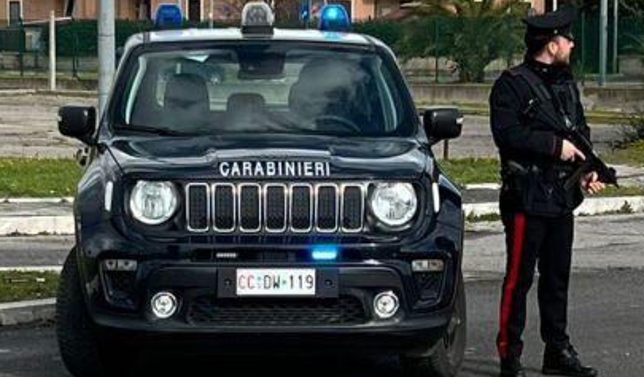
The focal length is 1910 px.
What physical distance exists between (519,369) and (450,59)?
44247 mm

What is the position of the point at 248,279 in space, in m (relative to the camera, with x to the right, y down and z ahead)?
(-0.33, 0.41, 8.75)

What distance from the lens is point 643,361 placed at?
1029 cm

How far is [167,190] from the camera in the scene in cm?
889

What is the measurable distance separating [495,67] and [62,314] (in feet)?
150

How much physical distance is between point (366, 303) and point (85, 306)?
1.37 m

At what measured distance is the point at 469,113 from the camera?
43.6 meters

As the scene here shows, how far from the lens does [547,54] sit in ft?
31.9

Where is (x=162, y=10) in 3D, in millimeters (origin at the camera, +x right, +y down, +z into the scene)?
(-944, -1057, 11319)

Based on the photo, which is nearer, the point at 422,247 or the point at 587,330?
the point at 422,247

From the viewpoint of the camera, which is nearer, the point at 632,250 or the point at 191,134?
the point at 191,134

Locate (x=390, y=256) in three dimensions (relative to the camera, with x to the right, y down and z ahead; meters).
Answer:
(0.32, 0.32, 8.93)

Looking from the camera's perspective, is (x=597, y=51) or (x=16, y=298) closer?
(x=16, y=298)

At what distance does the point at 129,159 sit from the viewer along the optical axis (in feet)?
30.1

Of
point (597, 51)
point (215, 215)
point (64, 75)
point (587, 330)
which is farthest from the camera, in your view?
point (64, 75)

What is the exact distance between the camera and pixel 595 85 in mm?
50183

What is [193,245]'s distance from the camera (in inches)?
347

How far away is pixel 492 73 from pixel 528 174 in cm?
4551

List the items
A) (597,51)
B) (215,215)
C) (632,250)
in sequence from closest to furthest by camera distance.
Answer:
(215,215)
(632,250)
(597,51)

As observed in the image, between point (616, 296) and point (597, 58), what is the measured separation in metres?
41.6

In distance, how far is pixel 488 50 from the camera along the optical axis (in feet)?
175

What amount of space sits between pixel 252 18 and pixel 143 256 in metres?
2.17

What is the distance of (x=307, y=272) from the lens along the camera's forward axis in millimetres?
8785
